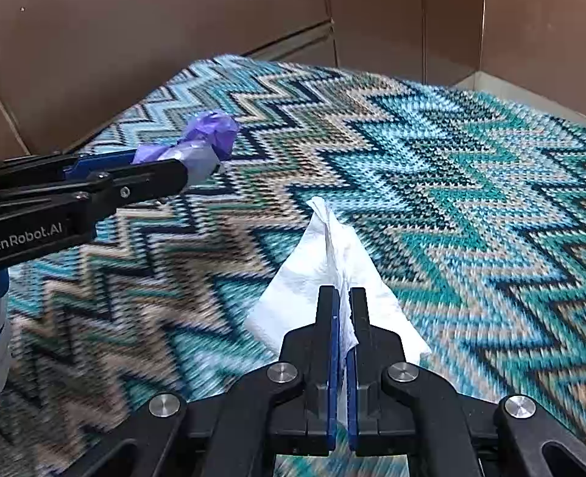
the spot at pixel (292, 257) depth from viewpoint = 15.6 centimeters
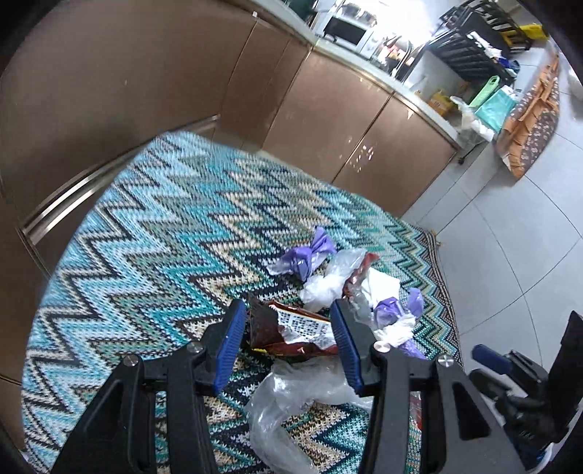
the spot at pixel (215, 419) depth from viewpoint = 12.1 centimeters
